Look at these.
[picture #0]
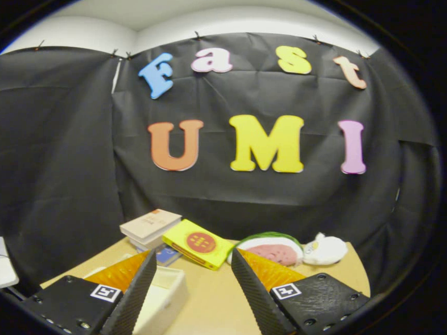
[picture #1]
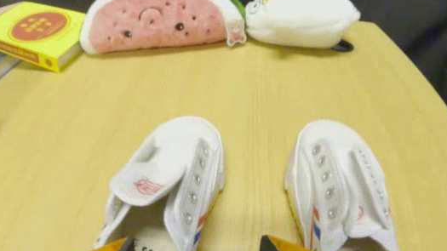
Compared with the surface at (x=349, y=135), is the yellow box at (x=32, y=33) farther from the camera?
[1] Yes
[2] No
1
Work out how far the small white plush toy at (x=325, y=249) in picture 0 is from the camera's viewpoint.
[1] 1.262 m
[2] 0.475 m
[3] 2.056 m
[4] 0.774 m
2
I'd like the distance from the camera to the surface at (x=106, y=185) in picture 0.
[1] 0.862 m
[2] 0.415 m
1
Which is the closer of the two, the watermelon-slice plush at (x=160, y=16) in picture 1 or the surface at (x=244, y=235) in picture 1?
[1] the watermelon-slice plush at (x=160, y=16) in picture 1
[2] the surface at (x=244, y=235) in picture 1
2
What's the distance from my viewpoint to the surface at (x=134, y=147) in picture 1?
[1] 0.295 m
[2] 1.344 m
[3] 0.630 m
1
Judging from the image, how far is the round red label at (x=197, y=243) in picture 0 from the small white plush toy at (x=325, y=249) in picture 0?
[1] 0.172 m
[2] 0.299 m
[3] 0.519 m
3
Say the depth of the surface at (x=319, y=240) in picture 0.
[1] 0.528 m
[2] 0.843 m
1
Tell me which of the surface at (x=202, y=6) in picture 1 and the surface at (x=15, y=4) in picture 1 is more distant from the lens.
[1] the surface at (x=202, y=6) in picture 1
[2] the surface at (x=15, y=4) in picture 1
2
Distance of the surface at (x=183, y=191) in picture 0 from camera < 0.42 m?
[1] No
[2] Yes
1
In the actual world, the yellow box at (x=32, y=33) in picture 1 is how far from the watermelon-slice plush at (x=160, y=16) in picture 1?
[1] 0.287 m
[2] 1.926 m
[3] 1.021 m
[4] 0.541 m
1
